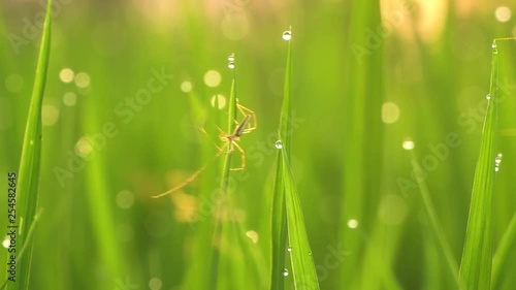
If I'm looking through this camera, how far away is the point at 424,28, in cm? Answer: 28.0 centimetres
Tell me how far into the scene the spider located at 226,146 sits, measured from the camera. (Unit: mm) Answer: 250 millimetres
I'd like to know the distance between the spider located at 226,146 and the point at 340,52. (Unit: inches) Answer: 2.2 inches
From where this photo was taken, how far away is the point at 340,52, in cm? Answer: 28.3 centimetres
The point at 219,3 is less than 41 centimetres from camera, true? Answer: yes
